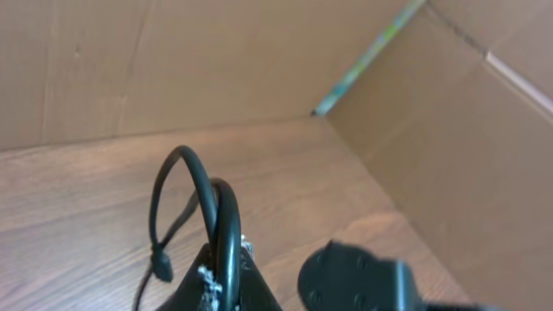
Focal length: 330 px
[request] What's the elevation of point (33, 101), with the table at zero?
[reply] 121 millimeters
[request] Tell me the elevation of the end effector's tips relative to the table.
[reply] 498 millimeters
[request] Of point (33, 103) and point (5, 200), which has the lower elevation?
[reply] point (5, 200)
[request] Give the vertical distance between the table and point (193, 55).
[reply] 227 millimeters
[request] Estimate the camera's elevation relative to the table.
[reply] 583 millimeters
